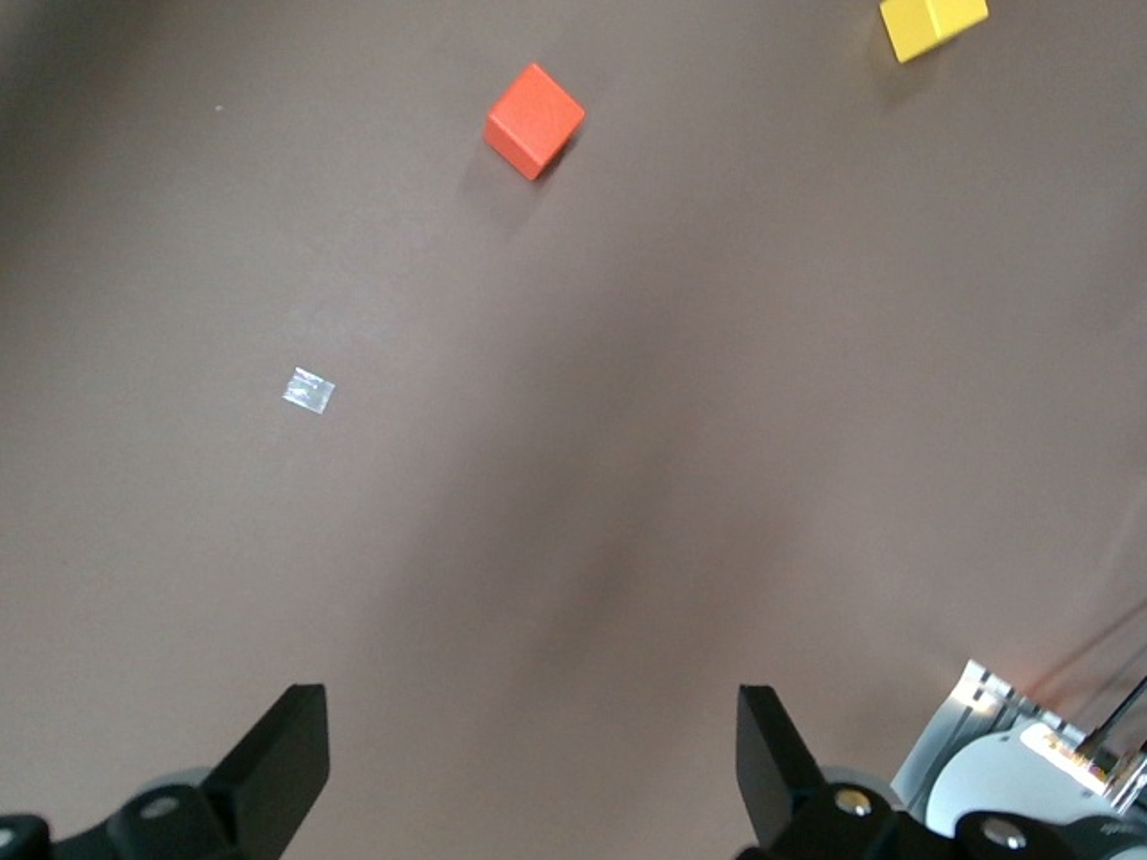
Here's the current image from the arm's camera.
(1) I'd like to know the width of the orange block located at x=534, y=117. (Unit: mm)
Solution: 51 millimetres
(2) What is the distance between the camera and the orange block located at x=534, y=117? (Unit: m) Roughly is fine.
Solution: 0.46 metres
